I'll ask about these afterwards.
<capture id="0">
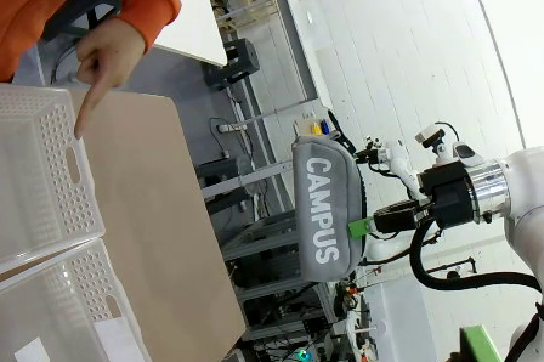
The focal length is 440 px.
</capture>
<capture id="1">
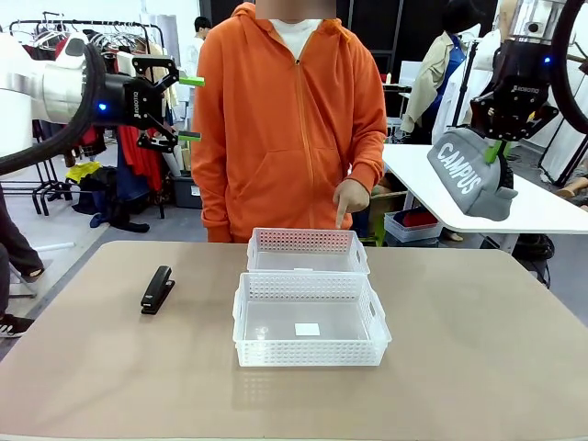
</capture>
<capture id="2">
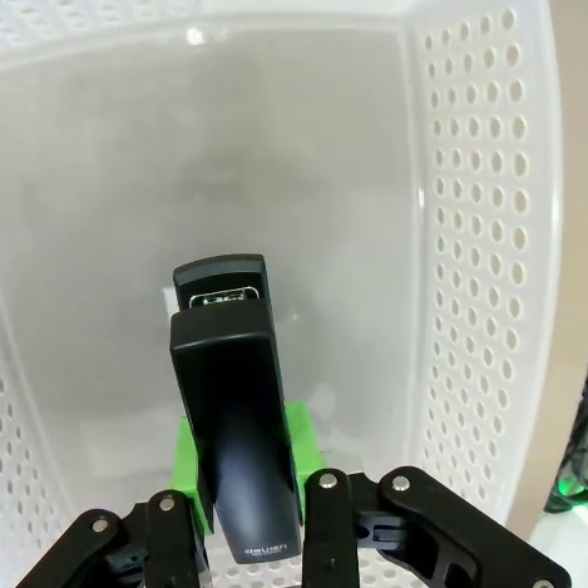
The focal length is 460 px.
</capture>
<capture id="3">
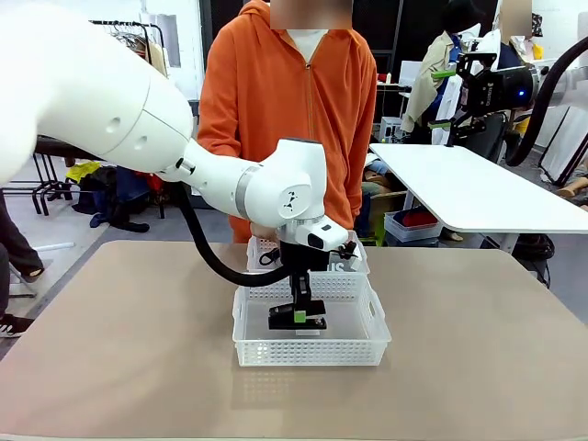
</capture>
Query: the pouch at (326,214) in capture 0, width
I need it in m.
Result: About 0.096 m
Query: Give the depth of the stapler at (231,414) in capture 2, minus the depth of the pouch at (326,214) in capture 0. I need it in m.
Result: -0.489 m
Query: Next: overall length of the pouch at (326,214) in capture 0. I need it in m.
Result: About 0.204 m
